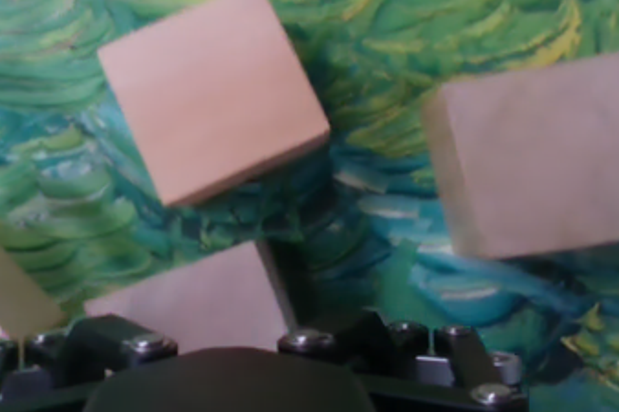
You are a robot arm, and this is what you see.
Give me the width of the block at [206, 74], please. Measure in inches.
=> About 2.3 inches
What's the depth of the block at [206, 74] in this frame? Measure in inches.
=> About 10.7 inches
